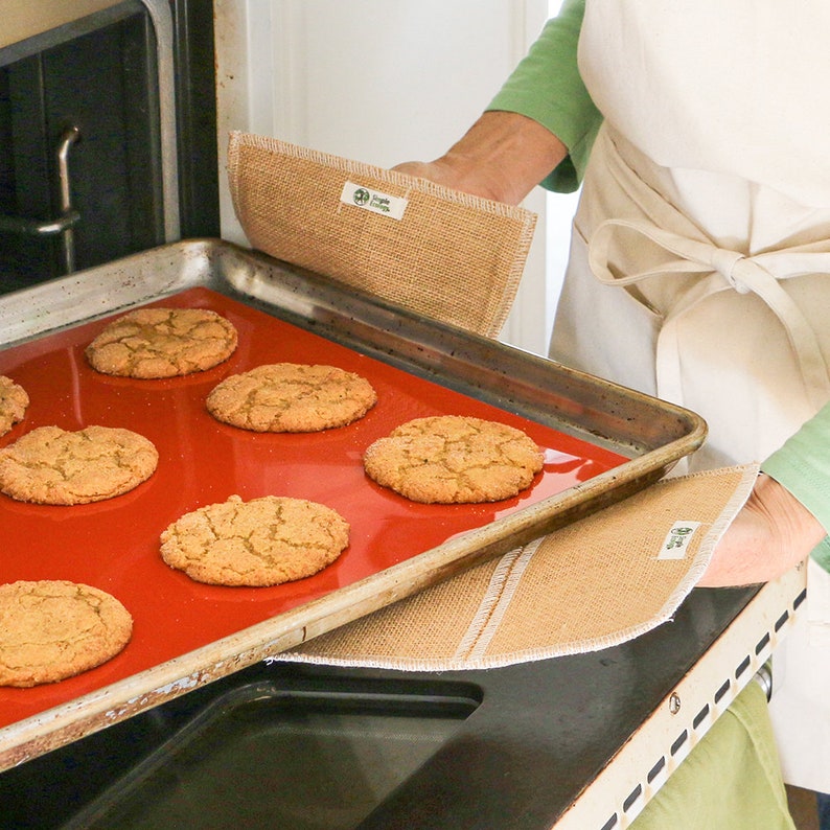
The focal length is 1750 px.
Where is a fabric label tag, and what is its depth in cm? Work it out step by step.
Position in the image: (373, 201)
Opposite edges: (343, 191), (405, 209)
Span in pixels = √((405 − 343)² + (209 − 191)²) = 65 px
Real span ≈ 3.6 cm
Depth = focal length × real span / span in pixels = 1750 × 3.6 / 65 = 96.9 cm
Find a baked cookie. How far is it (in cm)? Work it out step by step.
Position in the image: (255, 542)
Opposite edges: (161, 548), (347, 533)
Span in pixels = √((347 − 161)² + (548 − 533)²) = 187 px
Real span ≈ 8.5 cm
Depth = focal length × real span / span in pixels = 1750 × 8.5 / 187 = 79.5 cm
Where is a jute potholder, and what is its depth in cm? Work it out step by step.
Position in the image: (553, 586)
Opposite edges: (273, 658), (750, 490)
Span in pixels = √((750 − 273)² + (658 − 490)²) = 506 px
Real span ≈ 21.3 cm
Depth = focal length × real span / span in pixels = 1750 × 21.3 / 506 = 73.7 cm
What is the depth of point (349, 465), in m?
0.88
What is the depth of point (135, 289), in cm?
101.8
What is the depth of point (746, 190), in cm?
90.2
